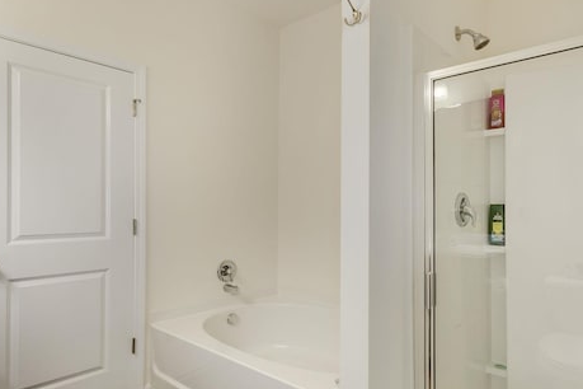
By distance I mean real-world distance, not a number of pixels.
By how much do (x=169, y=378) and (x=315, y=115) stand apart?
6.51 ft

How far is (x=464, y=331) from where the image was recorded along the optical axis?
5.21 feet

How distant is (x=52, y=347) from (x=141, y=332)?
448 mm

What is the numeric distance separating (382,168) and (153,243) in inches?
64.3

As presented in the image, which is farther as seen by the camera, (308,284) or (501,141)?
(308,284)

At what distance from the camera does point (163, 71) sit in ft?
8.24

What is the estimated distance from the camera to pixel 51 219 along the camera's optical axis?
207 cm

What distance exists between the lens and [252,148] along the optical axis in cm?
298

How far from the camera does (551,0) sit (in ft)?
6.55

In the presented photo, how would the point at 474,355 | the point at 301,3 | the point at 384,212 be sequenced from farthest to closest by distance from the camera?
the point at 301,3
the point at 474,355
the point at 384,212

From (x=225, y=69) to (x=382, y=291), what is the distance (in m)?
2.08

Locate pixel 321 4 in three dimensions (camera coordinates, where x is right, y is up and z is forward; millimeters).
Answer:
(227, 1340, 2794)

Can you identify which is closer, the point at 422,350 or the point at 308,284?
the point at 422,350

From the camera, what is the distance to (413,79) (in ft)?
4.84

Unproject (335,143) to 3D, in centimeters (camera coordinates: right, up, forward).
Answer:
(33, 36, 276)

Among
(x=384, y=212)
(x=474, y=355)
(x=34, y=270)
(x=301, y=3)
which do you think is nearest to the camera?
(x=384, y=212)

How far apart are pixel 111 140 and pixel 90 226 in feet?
1.63

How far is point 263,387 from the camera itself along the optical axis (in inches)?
64.3

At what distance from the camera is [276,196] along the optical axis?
10.3ft

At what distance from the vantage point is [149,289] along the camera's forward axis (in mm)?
2400

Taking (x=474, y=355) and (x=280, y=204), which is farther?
(x=280, y=204)

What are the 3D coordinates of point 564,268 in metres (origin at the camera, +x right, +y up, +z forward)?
(1.14, -0.31, 1.51)

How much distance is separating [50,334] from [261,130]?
1873 mm
